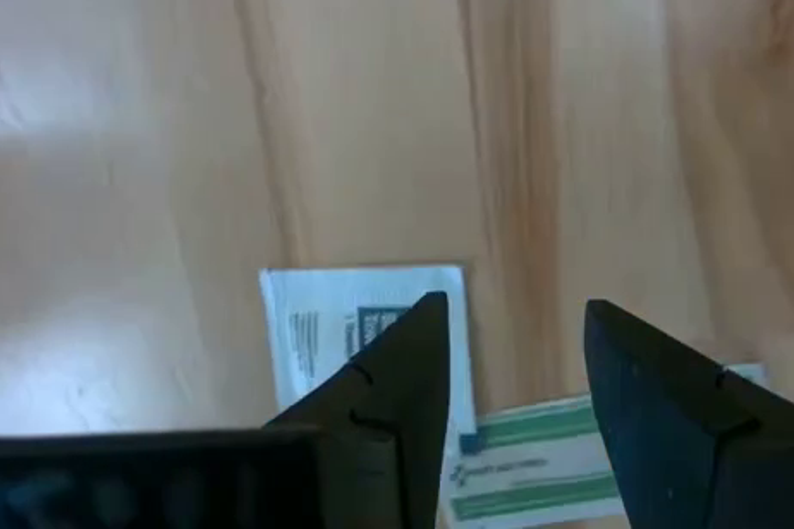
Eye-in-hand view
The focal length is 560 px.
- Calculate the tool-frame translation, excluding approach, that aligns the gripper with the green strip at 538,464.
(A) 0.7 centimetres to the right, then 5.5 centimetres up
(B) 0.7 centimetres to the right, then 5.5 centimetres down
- (B)
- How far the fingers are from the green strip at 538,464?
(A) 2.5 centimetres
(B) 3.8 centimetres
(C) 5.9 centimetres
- (C)
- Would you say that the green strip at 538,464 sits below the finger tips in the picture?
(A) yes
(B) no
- (A)
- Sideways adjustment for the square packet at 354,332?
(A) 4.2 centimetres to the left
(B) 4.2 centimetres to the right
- (A)
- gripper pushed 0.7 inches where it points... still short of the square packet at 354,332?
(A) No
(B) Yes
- (B)
